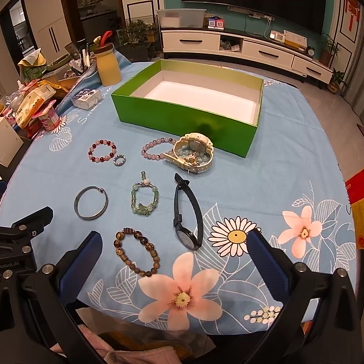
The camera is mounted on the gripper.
Query: The white TV cabinet at (245,48) — depth? I need it in inches.
Result: 50.8 in
Query: How much farther off is the surface at (314,103) than the surface at (296,175)? I need it in inches.
Result: 36.7 in
Query: I want to know how far the surface at (81,176) is from the camera. I need it in inches.
Result: 10.9 in
Query: Please report the distance between the lens and the surface at (262,303). I need it in inches.
Result: 6.6 in
Query: For this image, determine the depth of the surface at (187,166). I need it in inches.
Result: 10.3 in
